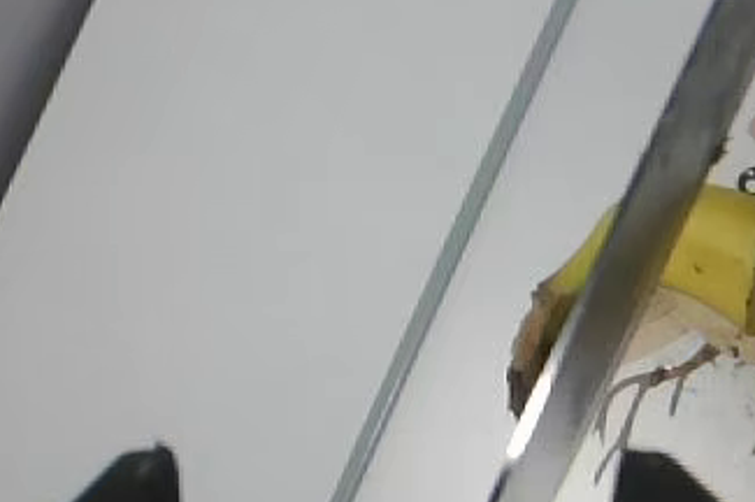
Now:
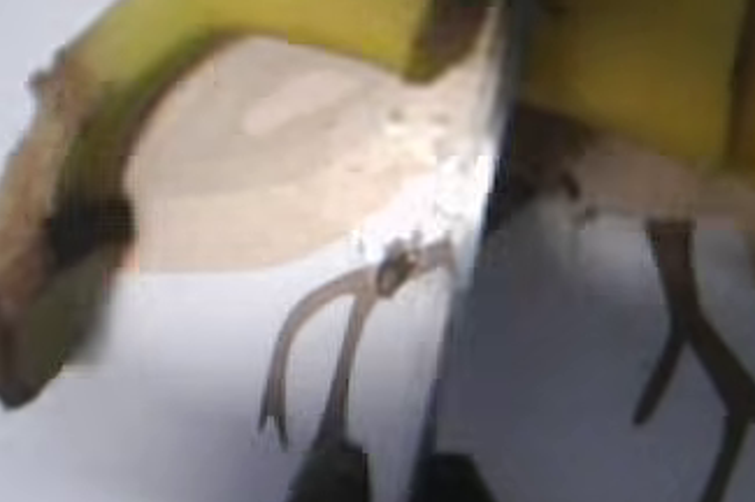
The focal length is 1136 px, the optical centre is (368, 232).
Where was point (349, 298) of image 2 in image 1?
[637, 384]
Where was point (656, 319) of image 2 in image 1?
out of view
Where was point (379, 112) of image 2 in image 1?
[661, 313]
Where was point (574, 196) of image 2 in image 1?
[736, 355]
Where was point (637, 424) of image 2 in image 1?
[753, 453]
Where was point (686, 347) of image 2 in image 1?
out of view
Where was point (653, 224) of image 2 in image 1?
out of view
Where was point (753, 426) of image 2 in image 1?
out of view
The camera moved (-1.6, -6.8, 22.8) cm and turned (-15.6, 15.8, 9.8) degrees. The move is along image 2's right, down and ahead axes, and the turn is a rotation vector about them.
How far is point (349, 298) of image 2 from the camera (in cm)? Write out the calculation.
Match in image 1: (637, 384)
Lens distortion: small
Without the rotation = (637, 384) rotated by (15.6, -15.8, -9.8) degrees = (314, 52)
Parallax in y = 52 - 298 = -246 px
Pixels from centre = 52 - 232 = -180 px
Depth = (focal length * move down - pixels from centre * move ahead) / parallax = (1136 * (-6.8) - (-180) * 22.8) / (-246) = (-7724.8 - (-4104)) / (-246) = -3620.8 / (-246) = 14.7 cm
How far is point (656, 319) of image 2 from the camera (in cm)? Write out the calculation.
Match in image 1: out of view, so can't triangulate
Estimated depth: about 14.3 cm
